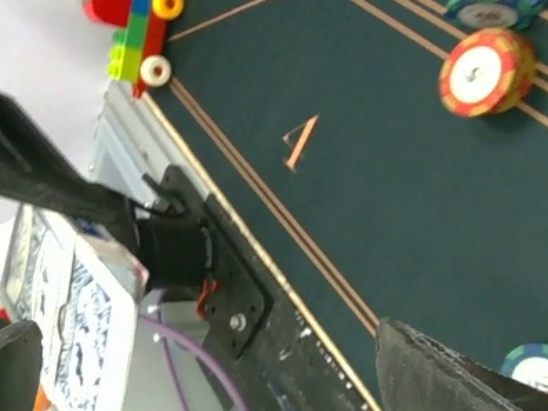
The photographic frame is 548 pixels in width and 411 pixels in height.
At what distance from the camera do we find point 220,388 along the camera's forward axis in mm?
507

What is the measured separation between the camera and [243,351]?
484 millimetres

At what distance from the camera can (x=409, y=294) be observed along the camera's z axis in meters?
0.364

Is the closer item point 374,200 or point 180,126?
point 374,200

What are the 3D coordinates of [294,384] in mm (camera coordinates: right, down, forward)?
(15, 132, 438)

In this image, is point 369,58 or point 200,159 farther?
point 200,159

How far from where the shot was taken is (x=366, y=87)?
0.401 metres

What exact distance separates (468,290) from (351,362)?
0.102 m

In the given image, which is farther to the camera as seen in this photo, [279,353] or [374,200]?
[279,353]

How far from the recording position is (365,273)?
0.392 meters

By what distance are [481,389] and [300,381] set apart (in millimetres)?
350

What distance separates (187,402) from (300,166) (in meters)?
0.256

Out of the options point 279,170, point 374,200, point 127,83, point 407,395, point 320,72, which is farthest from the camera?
point 127,83

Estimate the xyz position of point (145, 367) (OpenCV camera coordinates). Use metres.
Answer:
(-0.136, 0.171, 0.612)

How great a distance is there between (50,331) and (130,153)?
1.571ft

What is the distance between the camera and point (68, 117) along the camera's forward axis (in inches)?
28.01

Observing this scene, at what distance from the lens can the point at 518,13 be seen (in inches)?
11.94

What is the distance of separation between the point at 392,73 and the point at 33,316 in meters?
0.261

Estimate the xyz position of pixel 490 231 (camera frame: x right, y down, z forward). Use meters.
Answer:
(0.112, 0.014, 0.326)

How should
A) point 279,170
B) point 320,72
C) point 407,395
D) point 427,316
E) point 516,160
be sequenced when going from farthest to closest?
point 279,170 → point 320,72 → point 427,316 → point 516,160 → point 407,395

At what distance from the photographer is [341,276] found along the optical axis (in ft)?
1.338

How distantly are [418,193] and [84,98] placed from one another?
18.83 inches

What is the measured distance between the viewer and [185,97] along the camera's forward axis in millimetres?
582
